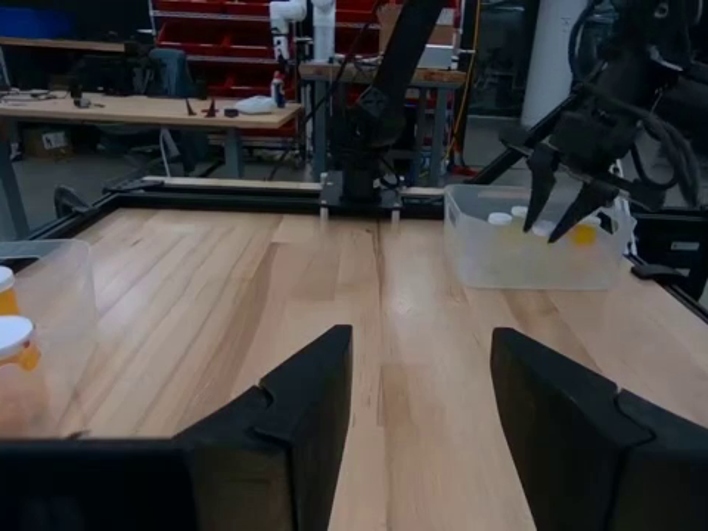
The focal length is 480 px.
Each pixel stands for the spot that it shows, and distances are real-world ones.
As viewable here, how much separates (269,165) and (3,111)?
134.0 cm

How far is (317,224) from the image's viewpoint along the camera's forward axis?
0.69 m

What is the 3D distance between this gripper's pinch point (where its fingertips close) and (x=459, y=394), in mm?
273

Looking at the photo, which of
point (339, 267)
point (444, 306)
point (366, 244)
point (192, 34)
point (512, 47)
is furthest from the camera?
point (512, 47)

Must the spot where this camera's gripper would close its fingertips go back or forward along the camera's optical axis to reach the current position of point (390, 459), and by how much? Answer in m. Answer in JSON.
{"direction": "forward", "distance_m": 0.194}

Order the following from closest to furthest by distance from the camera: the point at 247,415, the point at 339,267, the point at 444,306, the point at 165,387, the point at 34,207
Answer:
the point at 247,415
the point at 165,387
the point at 444,306
the point at 339,267
the point at 34,207

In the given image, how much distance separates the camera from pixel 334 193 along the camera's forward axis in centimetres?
73.0

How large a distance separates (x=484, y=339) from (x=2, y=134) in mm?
2439

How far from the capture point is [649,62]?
17.43 inches

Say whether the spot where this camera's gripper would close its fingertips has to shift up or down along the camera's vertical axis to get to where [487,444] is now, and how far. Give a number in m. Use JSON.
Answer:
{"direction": "down", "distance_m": 0.101}

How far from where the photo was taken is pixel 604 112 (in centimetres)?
44.6

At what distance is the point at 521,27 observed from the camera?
3926 millimetres

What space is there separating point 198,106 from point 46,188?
1537 millimetres

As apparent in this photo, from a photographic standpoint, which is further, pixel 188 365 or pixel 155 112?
pixel 155 112

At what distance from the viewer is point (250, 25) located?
10.774ft

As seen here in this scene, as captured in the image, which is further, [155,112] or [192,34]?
[192,34]

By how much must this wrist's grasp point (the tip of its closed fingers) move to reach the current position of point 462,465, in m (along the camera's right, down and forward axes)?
(0.052, 0.108, 0.190)

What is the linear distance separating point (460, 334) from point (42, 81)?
3576mm

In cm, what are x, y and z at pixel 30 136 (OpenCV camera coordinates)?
(-226.4, -90.5, 349.6)

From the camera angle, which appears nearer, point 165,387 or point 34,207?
point 165,387

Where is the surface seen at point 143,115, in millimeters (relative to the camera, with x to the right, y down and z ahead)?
(-771, -552, 1814)

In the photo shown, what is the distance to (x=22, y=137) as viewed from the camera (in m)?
3.50

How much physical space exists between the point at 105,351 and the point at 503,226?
38.2cm

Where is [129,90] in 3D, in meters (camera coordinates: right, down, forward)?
(-1.118, -0.873, 2.460)

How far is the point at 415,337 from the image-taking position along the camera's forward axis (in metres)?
0.43

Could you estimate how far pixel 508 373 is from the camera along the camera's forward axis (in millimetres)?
92

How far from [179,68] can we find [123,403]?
2.52 m
